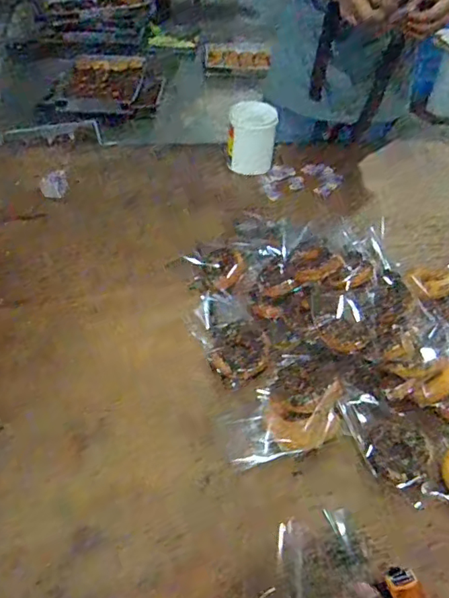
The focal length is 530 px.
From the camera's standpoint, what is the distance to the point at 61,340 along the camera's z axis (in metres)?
0.902

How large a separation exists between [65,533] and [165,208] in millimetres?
755

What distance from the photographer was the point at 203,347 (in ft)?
2.869

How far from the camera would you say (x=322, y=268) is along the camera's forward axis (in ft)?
2.662

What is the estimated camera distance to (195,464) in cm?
71.1

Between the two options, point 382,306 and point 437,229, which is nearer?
point 382,306

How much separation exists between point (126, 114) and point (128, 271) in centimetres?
59.9

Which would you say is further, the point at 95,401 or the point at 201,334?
the point at 201,334

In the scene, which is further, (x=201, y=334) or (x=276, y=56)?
(x=276, y=56)

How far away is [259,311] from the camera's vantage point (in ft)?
2.945

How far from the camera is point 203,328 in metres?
0.904

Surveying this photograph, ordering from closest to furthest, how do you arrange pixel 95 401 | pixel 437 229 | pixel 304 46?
pixel 95 401 < pixel 437 229 < pixel 304 46

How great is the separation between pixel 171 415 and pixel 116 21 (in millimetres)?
1162

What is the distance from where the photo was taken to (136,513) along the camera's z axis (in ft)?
2.174

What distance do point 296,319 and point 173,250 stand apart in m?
0.329

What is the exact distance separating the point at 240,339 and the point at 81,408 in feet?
0.887

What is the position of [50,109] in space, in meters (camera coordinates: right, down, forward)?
(-0.456, -0.492, 1.426)

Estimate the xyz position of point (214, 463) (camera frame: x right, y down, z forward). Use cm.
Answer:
(-1.4, 22.6, 71.3)

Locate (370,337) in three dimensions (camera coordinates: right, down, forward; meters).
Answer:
(0.219, 0.058, 0.789)

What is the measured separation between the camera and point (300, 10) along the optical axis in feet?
4.289

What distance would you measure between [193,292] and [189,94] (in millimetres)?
715

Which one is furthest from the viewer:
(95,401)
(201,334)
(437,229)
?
(437,229)

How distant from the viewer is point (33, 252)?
1106 millimetres
